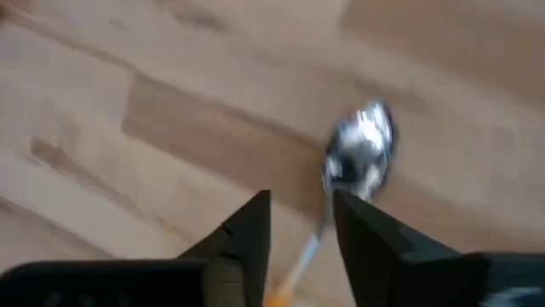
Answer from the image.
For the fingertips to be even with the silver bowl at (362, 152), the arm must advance 4.5cm.
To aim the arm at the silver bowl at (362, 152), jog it 3.5cm right and 0.4cm up.
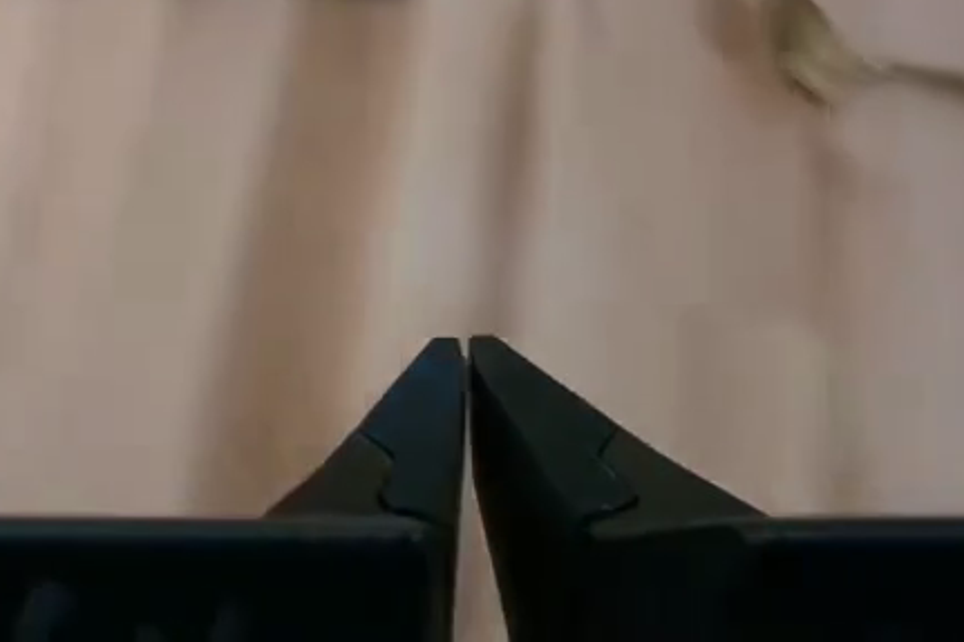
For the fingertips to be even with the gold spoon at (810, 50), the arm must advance 16.2cm.
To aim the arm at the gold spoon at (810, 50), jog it 13.0cm right and 3.4cm up.
